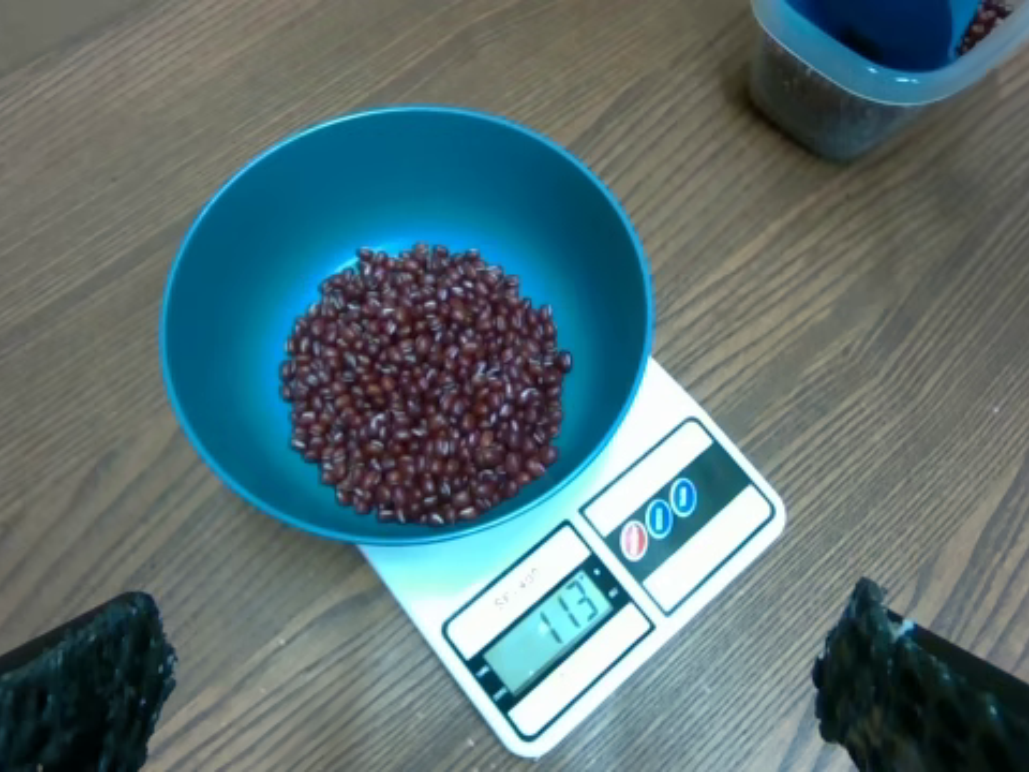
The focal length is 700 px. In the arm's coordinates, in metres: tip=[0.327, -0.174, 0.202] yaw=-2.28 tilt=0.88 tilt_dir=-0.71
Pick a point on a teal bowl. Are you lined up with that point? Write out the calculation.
Teal bowl: at (393, 179)
Where the gripper would land if lowered straight down: (505, 677)
Gap right in the picture ≈ -0.048 m
Gap up in the picture ≈ 0.189 m
Picture right, in the arm's axes = (cos(yaw), sin(yaw)) = (cos(-2.28), sin(-2.28)) = (-0.651, -0.759)
Picture up, in the arm's axes = (-sin(yaw), cos(yaw)) = (0.759, -0.651)
Move = gap right * picture right + gap up * picture up = -0.048 * (-0.651, -0.759) + 0.189 * (0.759, -0.651) = (0.175, -0.087) m
Target = tip + move = (0.327, -0.174) + (0.175, -0.087) = (0.502, -0.261) m
Length of the move = sqrt(0.175^2 + (-0.087)^2) = 0.195 m
Lined up (within 0.02 m)? 0.195 >= 0.02, so no
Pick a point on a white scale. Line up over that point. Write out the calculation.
White scale: at (545, 601)
Where the gripper would land if lowered straight down: (505, 677)
Gap right in the picture ≈ 0.016 m
Gap up in the picture ≈ 0.029 m
Picture right, in the arm's axes = (cos(yaw), sin(yaw)) = (cos(-2.28), sin(-2.28)) = (-0.651, -0.759)
Picture up, in the arm's axes = (-sin(yaw), cos(yaw)) = (0.759, -0.651)
Move = gap right * picture right + gap up * picture up = 0.016 * (-0.651, -0.759) + 0.029 * (0.759, -0.651) = (0.012, -0.031) m
Target = tip + move = (0.327, -0.174) + (0.012, -0.031) = (0.339, -0.205) m
Length of the move = sqrt(0.012^2 + (-0.031)^2) = 0.033 m
Lined up to begin with (within 0.02 m)? 0.033 >= 0.02, so no
